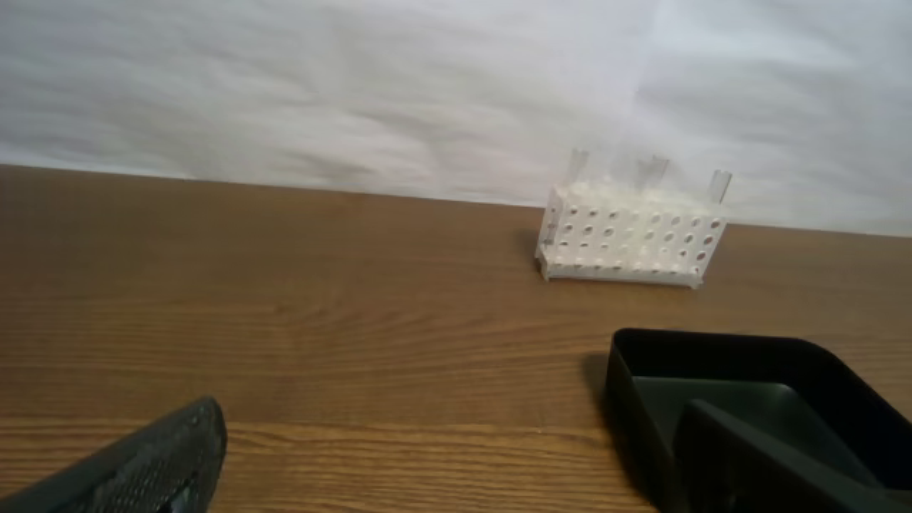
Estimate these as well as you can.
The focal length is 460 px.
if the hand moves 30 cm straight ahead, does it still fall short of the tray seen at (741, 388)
No

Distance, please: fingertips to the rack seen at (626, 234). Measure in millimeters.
424 mm

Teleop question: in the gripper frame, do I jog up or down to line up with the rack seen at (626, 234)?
Down

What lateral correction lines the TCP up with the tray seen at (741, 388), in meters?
0.233 m right

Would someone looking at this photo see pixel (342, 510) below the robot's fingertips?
Yes

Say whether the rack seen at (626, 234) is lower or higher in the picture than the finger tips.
Higher

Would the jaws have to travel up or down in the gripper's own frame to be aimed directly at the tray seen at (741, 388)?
Down

